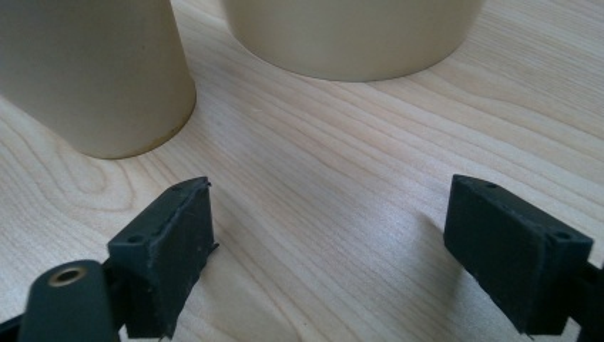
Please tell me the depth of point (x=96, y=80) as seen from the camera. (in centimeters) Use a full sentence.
Relative to the camera, point (x=96, y=80) sits at a depth of 8.7 cm.
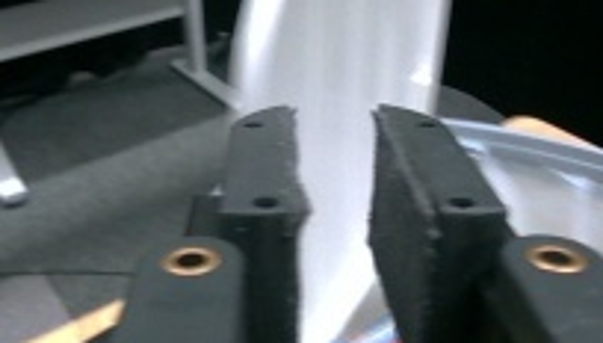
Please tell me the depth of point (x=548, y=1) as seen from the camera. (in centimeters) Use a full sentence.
Relative to the camera, point (x=548, y=1) sits at a depth of 149.8 cm.
